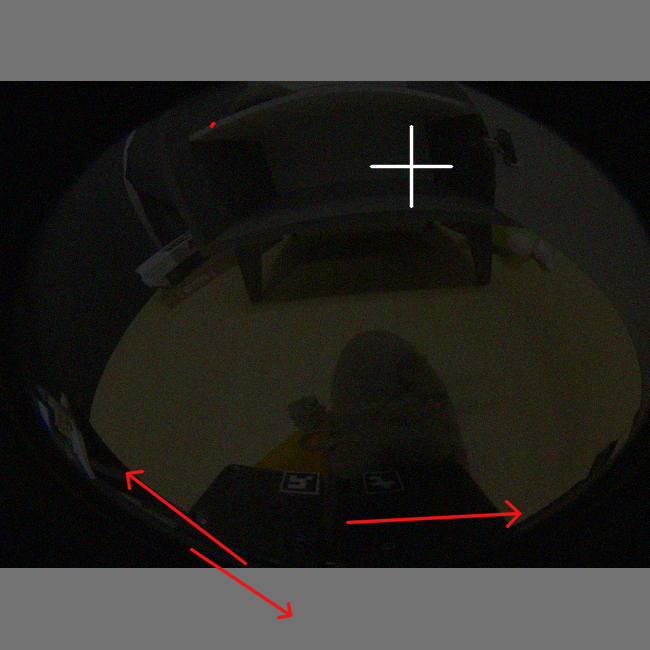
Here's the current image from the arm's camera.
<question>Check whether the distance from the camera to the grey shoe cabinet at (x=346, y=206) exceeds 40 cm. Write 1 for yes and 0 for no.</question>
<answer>0</answer>
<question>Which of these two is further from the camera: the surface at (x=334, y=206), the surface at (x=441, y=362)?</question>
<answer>The surface at (x=334, y=206).</answer>
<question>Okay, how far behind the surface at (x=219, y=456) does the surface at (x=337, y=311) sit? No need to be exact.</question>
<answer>12 cm.</answer>
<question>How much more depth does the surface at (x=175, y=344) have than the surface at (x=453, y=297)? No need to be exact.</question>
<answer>6 cm.</answer>
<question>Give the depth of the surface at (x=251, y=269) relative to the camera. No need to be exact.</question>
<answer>30 cm.</answer>
